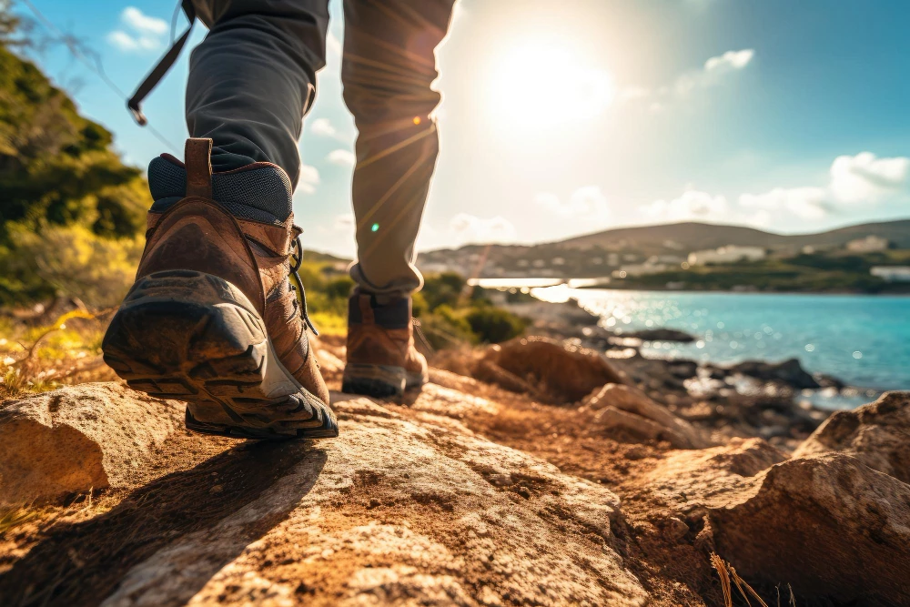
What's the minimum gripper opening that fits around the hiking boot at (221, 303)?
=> About 13.1 cm.
